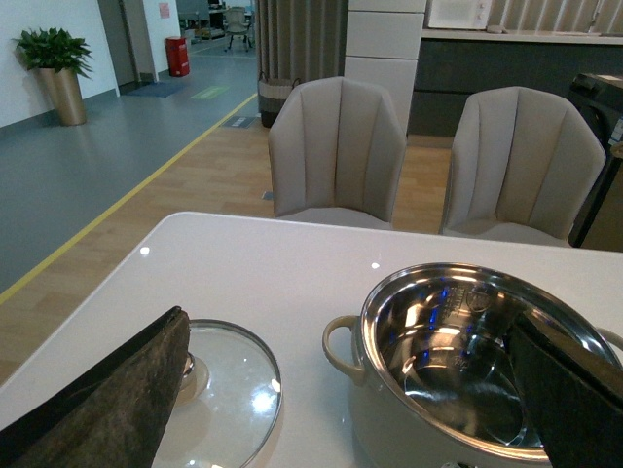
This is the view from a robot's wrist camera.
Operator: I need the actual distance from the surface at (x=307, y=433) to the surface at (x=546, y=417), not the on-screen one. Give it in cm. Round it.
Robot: Roughly 40 cm.
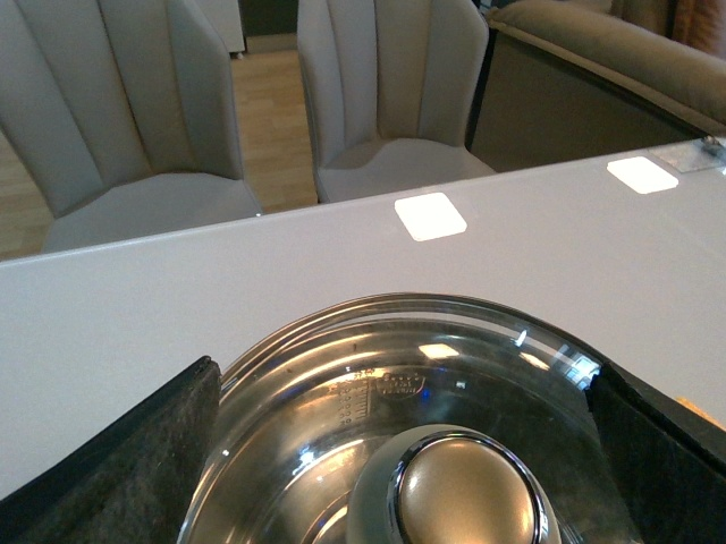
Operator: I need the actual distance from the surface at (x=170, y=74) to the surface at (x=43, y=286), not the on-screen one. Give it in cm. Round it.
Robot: Roughly 75 cm.
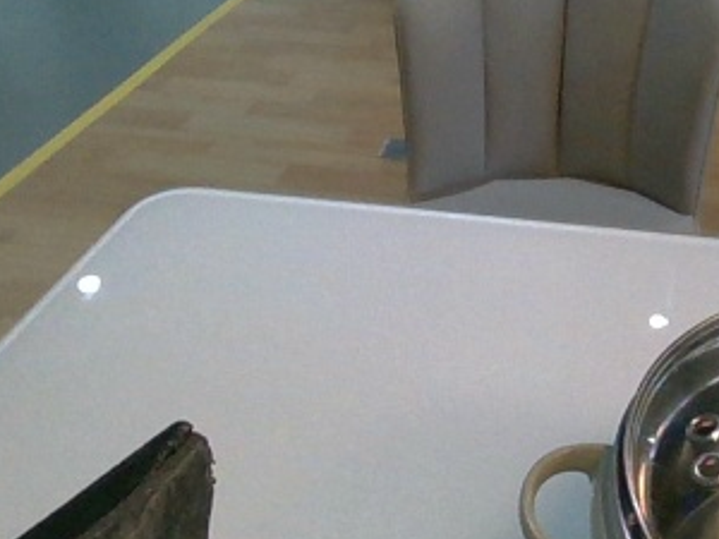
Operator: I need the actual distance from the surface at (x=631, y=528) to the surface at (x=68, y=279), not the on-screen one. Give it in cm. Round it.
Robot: Roughly 56 cm.
